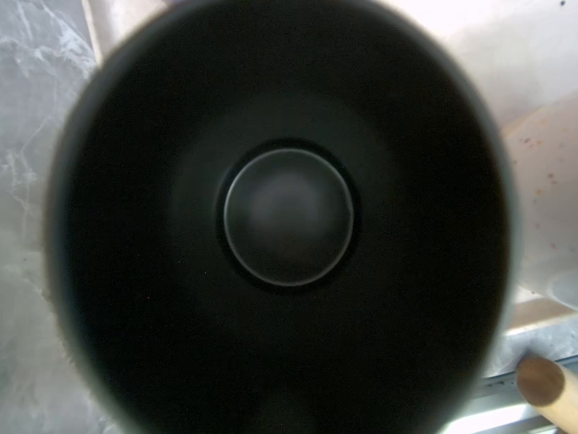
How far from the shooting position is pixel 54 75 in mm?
139

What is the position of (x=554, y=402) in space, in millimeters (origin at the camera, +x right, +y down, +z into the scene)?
(132, 86, 118)

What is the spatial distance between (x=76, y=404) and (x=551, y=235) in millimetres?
244

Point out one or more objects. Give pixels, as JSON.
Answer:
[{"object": "black mug", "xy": [289, 218]}]

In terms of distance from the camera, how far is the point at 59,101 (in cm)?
13.9

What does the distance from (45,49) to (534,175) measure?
242 mm

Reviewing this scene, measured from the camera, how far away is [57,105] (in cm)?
14.0

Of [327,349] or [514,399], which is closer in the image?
[327,349]

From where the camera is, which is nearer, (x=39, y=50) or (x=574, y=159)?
(x=574, y=159)

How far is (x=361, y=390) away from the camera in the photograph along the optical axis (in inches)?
2.51

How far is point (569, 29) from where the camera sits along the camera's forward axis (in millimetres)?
128

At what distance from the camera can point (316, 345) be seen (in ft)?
0.287

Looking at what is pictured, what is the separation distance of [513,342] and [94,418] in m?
0.250

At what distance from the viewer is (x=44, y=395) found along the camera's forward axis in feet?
0.487

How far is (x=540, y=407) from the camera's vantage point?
12.2 cm

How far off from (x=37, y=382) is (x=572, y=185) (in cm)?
26.5

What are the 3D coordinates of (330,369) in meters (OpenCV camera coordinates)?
(0.013, 0.044, 0.075)
